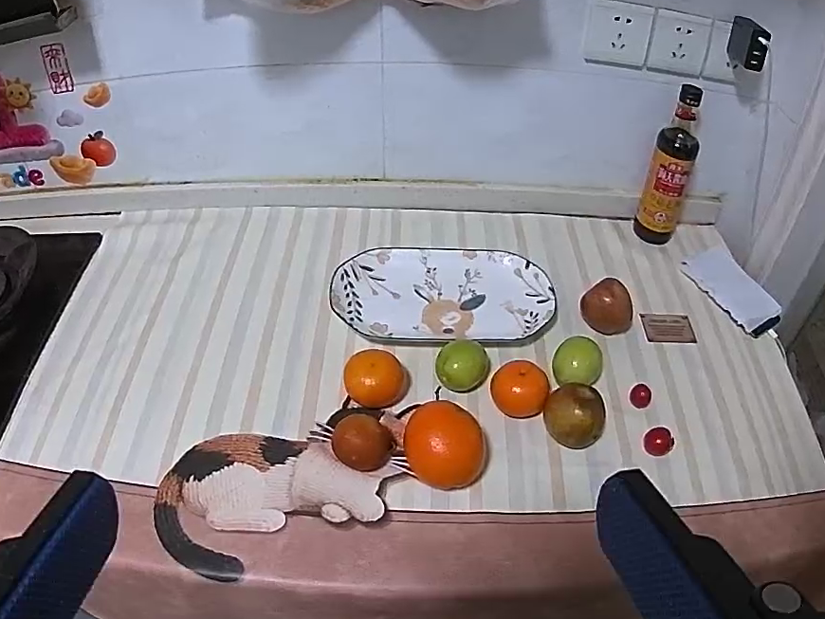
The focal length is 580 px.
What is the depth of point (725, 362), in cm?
61.9
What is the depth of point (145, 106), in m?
0.757
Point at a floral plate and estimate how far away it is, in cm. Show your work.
Position in the image: (401, 295)
Edges: (329, 295), (555, 295)
Apparent span = 555 - 329 = 226 px
Physical span ~ 27.6 cm
Depth = focal length * physical span / apparent span = 580 * 27.6 / 226 = 70.8 cm
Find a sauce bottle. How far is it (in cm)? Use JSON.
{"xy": [660, 205], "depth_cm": 73.1}
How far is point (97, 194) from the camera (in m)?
0.861
